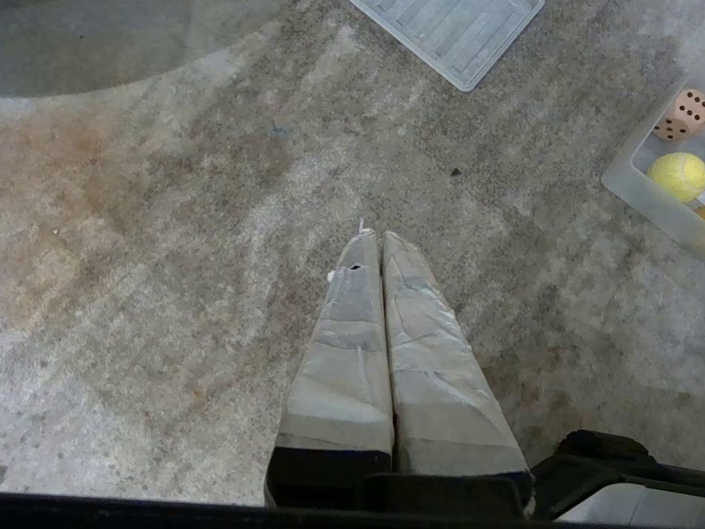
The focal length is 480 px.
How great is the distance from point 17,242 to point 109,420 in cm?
25.1

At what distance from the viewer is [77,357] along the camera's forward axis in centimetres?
56.6

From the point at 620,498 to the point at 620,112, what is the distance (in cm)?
52.2

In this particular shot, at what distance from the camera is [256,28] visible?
2.093 feet

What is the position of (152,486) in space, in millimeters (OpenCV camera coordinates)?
(-241, 268, 555)

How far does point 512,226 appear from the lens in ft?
2.09

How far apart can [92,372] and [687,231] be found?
0.76 metres

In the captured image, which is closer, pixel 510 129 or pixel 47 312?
pixel 47 312

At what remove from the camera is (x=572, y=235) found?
2.106 feet

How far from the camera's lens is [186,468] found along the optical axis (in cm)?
56.2

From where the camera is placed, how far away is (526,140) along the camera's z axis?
0.65 meters

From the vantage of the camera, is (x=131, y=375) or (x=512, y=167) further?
(x=512, y=167)

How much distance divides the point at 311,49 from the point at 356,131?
0.425ft

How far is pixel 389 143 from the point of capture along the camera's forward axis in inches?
24.98

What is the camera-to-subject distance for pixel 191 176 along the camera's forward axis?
1.987 feet

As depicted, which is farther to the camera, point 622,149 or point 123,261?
point 622,149

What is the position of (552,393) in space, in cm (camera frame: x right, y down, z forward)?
(25.5, 16.6, 61.5)

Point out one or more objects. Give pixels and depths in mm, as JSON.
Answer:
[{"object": "box", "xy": [626, 173], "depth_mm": 593}]
